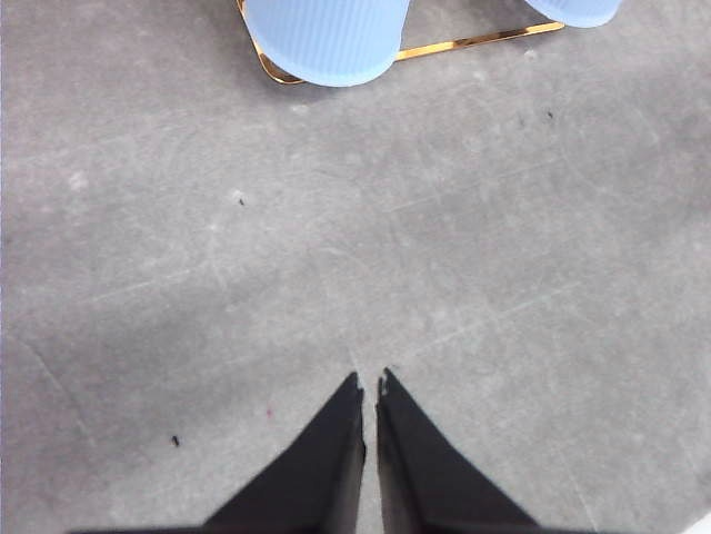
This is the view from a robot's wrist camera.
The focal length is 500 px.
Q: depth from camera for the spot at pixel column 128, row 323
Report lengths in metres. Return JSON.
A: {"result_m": 0.247}
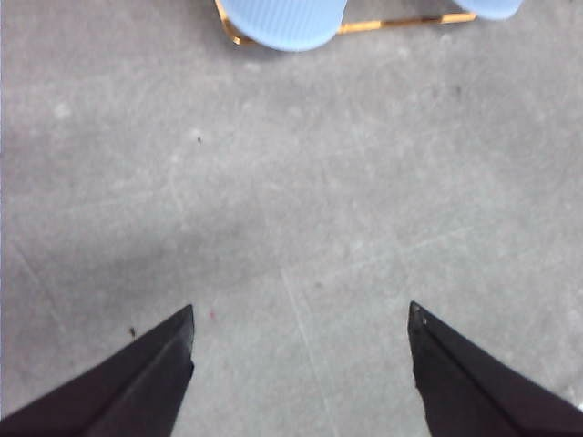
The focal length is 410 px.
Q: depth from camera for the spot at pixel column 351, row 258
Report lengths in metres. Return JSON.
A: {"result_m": 0.284}
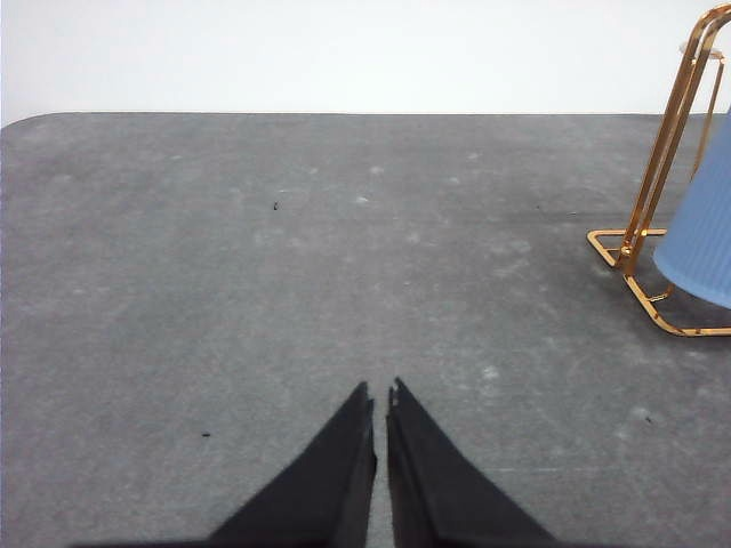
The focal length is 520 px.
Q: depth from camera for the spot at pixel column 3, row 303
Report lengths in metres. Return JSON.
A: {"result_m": 0.340}
